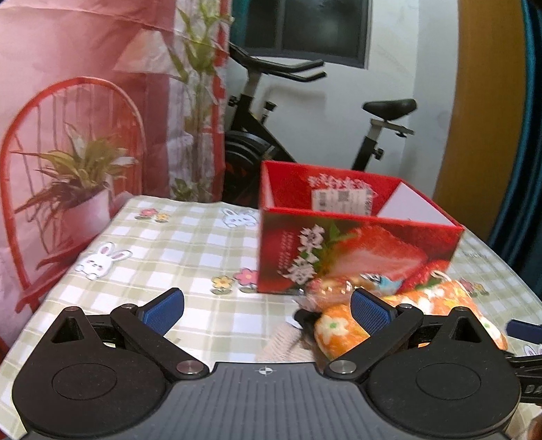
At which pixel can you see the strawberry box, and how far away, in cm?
[358,252], 32.1 cm

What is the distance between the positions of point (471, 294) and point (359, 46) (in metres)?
1.418

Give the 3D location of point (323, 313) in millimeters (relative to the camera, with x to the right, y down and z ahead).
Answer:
(53, 94, 246)

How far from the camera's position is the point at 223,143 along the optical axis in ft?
3.519

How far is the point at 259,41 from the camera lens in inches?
51.70

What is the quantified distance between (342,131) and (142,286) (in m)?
1.278

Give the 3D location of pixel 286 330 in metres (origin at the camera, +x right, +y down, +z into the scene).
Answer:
(0.017, 0.116, 0.256)

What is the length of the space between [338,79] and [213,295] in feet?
4.244

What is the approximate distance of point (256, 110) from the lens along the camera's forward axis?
112.1 cm

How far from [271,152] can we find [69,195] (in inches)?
35.26

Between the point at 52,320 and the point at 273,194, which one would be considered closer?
the point at 52,320

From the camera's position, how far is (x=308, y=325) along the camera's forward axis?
26.4 centimetres

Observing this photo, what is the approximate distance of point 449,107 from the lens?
2.483 ft

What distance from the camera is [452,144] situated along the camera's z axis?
2.269 feet

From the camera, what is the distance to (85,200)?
435 millimetres

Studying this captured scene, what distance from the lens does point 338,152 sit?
136.6cm

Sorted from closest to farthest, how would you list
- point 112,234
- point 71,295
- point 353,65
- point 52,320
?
point 52,320 → point 71,295 → point 112,234 → point 353,65

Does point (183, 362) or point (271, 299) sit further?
point (271, 299)
